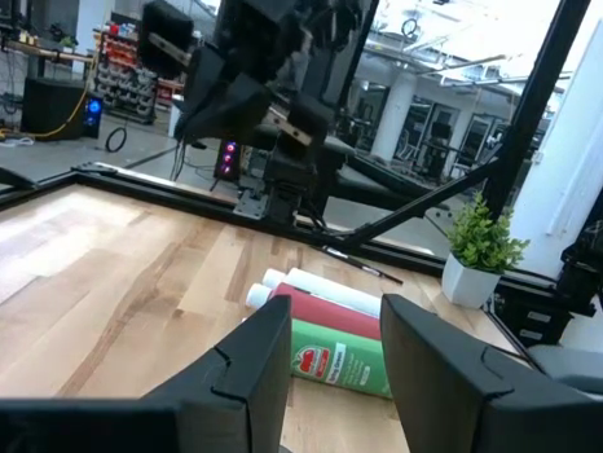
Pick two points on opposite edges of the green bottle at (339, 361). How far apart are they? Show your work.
True size ~ 4.8 cm
Edges: (334, 385), (347, 333)
Size in pixels = sqrt((347 - 334)**2 + (385 - 333)**2) = 54 px
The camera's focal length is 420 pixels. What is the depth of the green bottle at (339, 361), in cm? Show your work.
Depth = focal length * true size / size in pixels = 420 * 4.8 / 54 = 37.3 cm
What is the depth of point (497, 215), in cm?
69.5
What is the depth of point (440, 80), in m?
4.431
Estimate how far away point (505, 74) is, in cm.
438.4
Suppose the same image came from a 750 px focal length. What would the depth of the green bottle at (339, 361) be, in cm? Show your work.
Depth = focal length * true size / size in pixels = 750 * 4.8 / 54 = 66.7 cm
